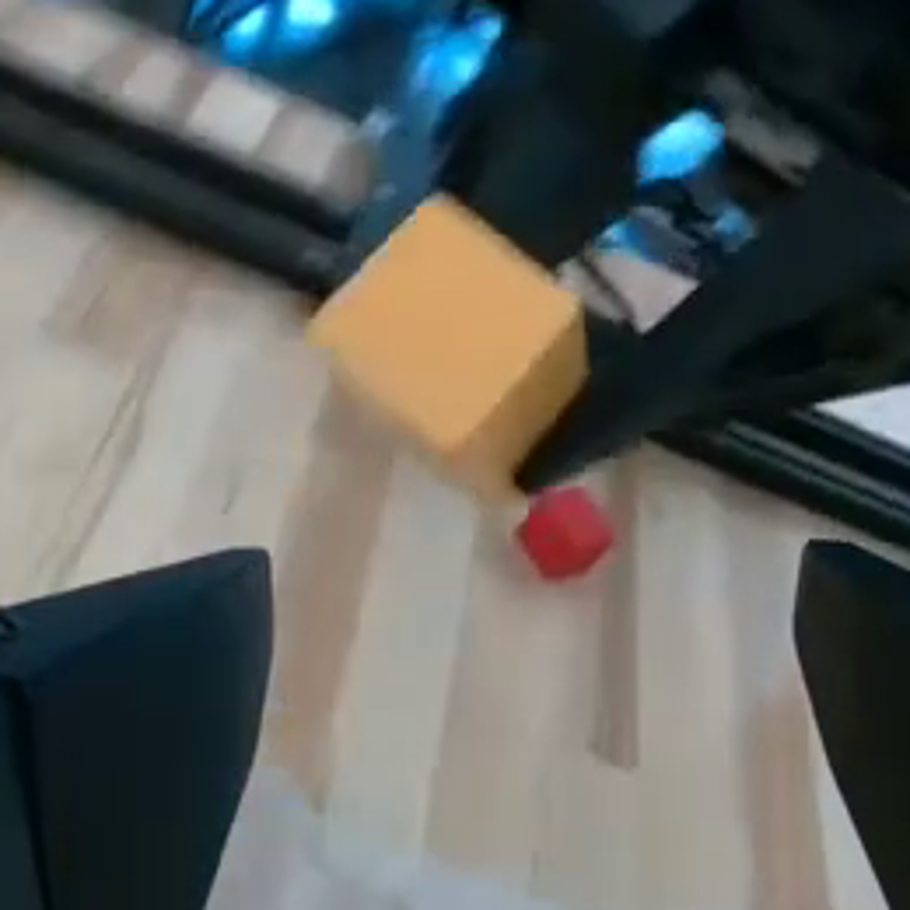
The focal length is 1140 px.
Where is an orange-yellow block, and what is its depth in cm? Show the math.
Pixel: (453, 337)
Edge pixels: (399, 421), (532, 262)
Span in the image = √((532 − 399)² + (421 − 262)²) = 207 px
True span ≈ 3.1 cm
Distance = focal length × true span / span in the image = 1140 × 3.1 / 207 = 17.1 cm
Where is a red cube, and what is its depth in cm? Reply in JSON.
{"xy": [568, 526], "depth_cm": 51.7}
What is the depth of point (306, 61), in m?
2.510
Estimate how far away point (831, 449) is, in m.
0.677
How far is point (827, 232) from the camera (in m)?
0.186
